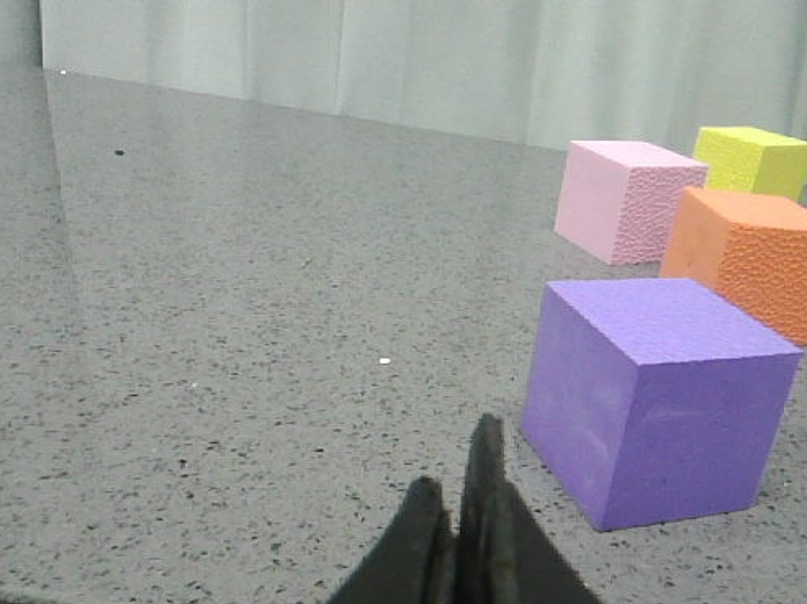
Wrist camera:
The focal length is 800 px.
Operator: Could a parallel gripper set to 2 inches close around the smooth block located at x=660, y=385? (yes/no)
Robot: No.
